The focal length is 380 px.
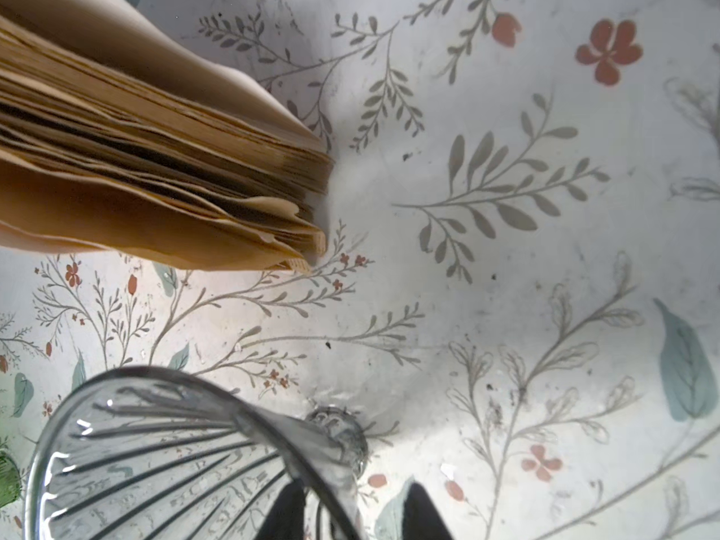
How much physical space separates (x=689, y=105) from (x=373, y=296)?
0.111 metres

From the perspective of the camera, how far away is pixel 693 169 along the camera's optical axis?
11.2 centimetres

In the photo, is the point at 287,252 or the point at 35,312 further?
the point at 35,312

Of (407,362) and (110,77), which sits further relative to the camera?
(407,362)

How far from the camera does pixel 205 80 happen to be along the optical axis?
0.374 ft

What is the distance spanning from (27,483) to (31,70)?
0.897 feet

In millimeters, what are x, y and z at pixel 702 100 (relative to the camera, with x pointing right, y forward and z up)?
(96, 110, 44)

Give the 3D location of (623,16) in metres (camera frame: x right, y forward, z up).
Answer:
(0.077, 0.116, 0.070)

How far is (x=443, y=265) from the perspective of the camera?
0.139 m

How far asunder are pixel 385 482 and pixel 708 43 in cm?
16.9

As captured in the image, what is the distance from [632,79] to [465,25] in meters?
0.054

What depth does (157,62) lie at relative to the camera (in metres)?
0.109

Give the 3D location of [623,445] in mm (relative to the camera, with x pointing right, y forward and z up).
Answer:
(85, 121, -53)

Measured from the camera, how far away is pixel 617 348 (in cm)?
12.1

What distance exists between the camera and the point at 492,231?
13.2 cm

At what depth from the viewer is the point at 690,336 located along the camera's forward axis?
0.114 m

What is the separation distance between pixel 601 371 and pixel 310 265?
109mm

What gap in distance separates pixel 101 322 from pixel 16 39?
0.507 feet

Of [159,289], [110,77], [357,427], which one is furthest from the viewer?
[159,289]

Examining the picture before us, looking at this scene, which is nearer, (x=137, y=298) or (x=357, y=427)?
(x=357, y=427)

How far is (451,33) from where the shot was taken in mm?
134

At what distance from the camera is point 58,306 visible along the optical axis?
220 millimetres

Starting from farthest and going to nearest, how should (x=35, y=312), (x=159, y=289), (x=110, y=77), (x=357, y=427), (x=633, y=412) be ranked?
1. (x=35, y=312)
2. (x=159, y=289)
3. (x=357, y=427)
4. (x=633, y=412)
5. (x=110, y=77)
